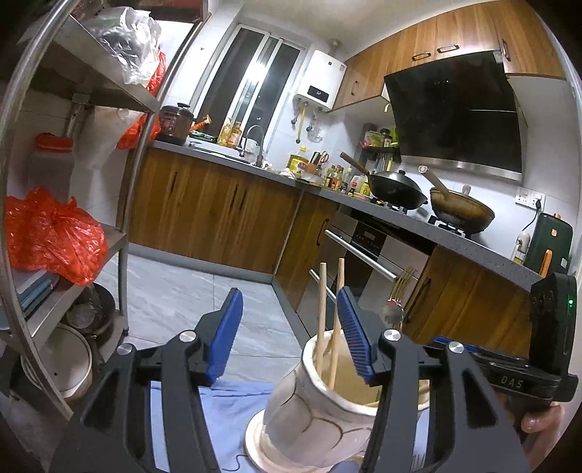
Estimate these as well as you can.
Question: From the camera, how far is pixel (323, 103)? A rough figure will do. Don't use digits.
Answer: one hundred seventy centimetres

Question: Nearer to camera: pixel (282, 78), or pixel (323, 353)?
Answer: pixel (323, 353)

Question: Depth of pixel (242, 336) from the viewer? A rough figure will do. Don't use digits.
Answer: one hundred four centimetres

Question: Pixel (201, 340) is how far from pixel (323, 103)? A rough figure will do. Don't use digits.
Answer: two hundred seven centimetres

Question: What's the depth of pixel (268, 156) in this frame? A rough figure will do. Don't use digits.
Answer: one hundred eighty-nine centimetres

Question: What's farther from the viewpoint: pixel (344, 165) or pixel (201, 340)?
Answer: pixel (344, 165)

Question: Using depth, how far is pixel (282, 78) from pixel (268, 156)? A rough figure will do. Don't use digits.
Answer: eighty-seven centimetres

